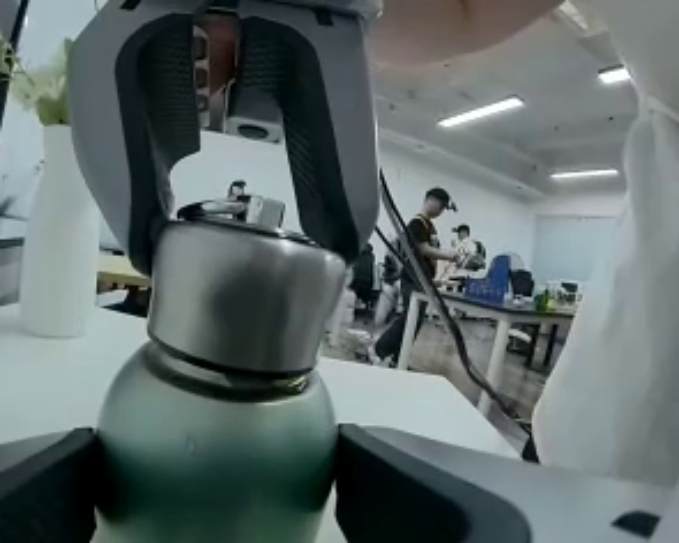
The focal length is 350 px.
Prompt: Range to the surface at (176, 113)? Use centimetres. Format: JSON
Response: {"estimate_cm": 13.9}

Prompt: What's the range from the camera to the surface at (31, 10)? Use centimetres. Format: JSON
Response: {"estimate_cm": 39.2}

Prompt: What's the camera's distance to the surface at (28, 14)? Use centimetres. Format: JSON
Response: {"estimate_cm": 38.6}

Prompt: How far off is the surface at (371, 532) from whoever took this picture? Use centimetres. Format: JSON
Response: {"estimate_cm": 9.1}

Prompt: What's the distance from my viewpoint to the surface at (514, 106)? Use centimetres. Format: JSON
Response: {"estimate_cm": 431.2}

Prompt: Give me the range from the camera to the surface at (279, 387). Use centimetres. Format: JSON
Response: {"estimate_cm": 9.4}

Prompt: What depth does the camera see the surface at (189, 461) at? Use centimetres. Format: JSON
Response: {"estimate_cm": 7.8}

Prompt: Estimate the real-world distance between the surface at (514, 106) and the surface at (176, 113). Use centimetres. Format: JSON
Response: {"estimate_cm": 519.8}

